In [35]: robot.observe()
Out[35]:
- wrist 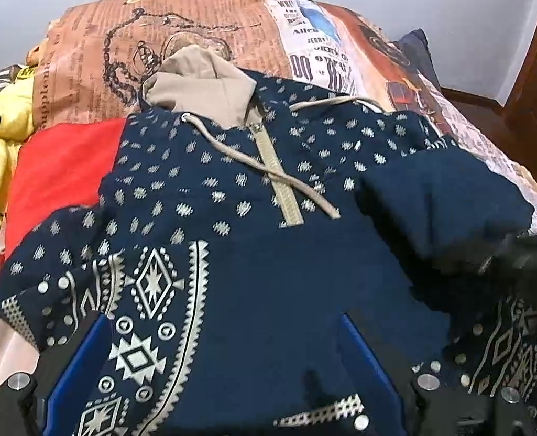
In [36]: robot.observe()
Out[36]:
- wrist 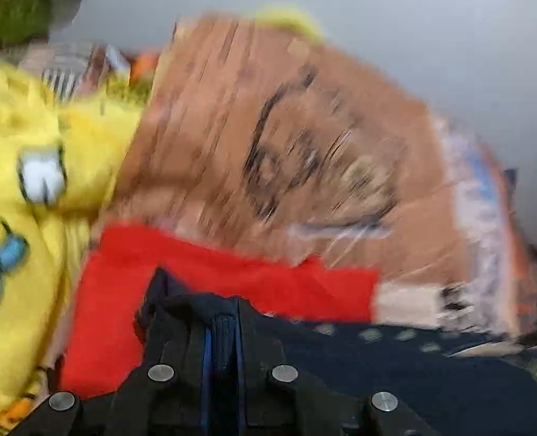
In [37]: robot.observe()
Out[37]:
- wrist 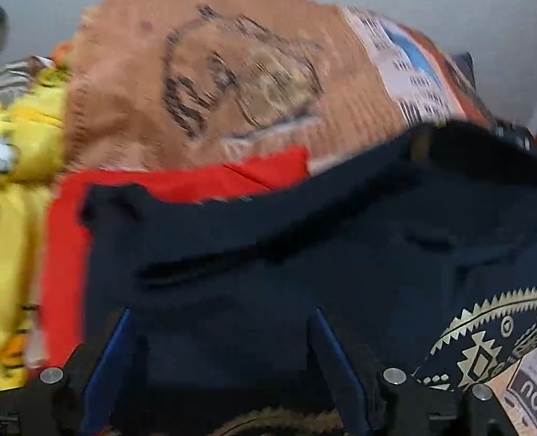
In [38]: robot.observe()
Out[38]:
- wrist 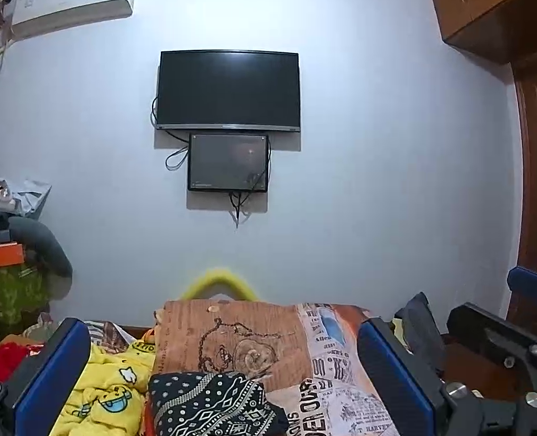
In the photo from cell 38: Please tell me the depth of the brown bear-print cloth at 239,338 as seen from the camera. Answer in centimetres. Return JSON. {"value_cm": 82}
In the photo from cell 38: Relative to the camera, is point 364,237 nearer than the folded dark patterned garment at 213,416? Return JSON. {"value": false}
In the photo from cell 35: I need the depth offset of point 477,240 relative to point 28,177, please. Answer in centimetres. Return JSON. {"value_cm": -7}
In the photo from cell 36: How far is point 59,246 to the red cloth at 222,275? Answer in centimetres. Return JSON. {"value_cm": 12}
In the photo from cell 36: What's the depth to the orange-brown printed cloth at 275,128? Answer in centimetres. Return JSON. {"value_cm": 32}
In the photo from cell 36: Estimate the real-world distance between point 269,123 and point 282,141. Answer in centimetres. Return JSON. {"value_cm": 2}
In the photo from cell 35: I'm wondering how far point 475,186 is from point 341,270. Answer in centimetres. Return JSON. {"value_cm": 12}
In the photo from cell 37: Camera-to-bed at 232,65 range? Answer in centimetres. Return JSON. {"value_cm": 36}
